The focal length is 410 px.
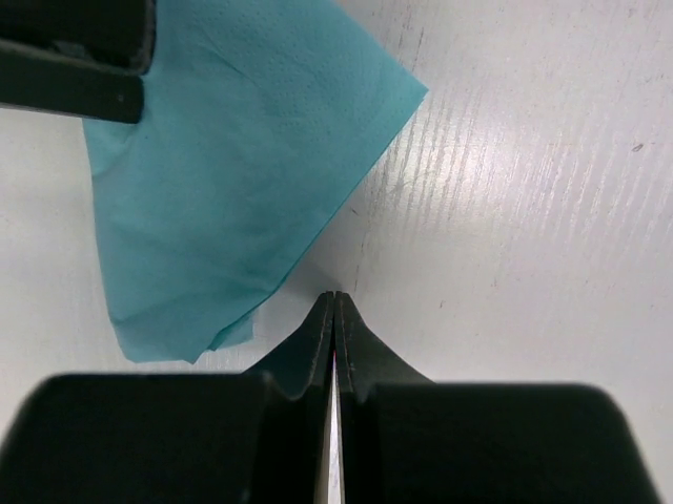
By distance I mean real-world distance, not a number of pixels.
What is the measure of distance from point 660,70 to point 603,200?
0.045m

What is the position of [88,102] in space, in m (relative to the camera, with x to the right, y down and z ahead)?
(-0.073, -0.044, 0.118)

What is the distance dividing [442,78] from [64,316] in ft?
0.537

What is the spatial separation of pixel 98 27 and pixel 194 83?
0.061m

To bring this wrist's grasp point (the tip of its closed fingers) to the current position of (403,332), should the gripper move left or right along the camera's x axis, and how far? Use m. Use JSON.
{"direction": "right", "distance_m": 0.027}

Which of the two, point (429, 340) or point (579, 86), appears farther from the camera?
point (429, 340)

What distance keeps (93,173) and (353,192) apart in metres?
0.086

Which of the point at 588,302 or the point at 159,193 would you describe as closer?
the point at 159,193

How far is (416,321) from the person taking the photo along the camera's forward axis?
15.8 cm

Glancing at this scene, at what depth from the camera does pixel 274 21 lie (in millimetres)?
121

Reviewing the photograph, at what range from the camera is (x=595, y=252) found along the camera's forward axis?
15.5 centimetres

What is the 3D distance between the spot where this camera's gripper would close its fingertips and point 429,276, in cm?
3.7

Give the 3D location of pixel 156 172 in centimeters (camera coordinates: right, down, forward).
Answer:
(-5.8, -2.5, 12.9)

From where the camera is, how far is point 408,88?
131mm

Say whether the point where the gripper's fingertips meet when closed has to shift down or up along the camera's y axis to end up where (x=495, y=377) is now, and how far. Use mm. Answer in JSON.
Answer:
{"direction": "down", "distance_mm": 35}

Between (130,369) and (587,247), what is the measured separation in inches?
7.27

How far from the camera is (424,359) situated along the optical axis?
0.536 ft

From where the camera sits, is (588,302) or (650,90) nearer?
(650,90)

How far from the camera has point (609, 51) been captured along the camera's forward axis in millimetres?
131

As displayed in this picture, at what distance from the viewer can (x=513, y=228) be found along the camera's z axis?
0.488ft

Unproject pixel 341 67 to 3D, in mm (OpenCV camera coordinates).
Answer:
(1, -57, 127)

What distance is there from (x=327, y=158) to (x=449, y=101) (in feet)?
0.145

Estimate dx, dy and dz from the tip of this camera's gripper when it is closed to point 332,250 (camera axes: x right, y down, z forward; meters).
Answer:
(0.000, -0.018, -0.003)

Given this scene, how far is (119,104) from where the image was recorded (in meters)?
0.122

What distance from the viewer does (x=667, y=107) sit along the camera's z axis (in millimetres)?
139
